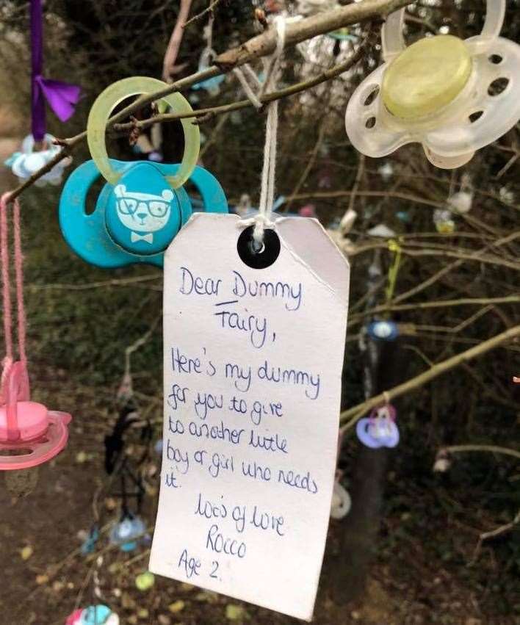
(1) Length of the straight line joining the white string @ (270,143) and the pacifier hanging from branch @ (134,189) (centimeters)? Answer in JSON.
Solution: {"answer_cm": 4.6}
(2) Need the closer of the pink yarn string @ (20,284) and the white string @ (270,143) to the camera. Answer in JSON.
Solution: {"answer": "white string"}
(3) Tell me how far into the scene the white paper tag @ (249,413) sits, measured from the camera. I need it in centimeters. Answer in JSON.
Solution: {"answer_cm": 23.8}
